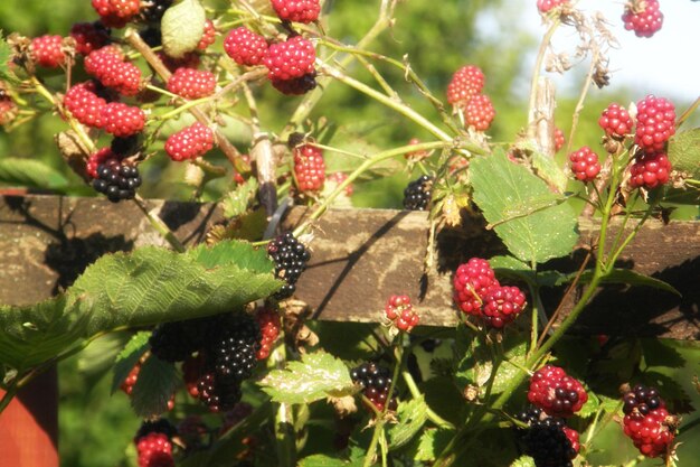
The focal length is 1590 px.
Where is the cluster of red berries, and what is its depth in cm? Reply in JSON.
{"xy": [649, 421], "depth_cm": 51.4}
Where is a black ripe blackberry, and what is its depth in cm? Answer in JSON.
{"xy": [235, 346], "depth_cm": 53.2}
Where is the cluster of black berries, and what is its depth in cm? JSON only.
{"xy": [213, 354], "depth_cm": 53.7}
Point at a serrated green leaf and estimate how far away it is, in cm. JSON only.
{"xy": [522, 209], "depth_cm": 50.3}
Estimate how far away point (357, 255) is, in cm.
55.2
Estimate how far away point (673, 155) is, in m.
0.497
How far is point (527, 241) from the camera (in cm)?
52.1
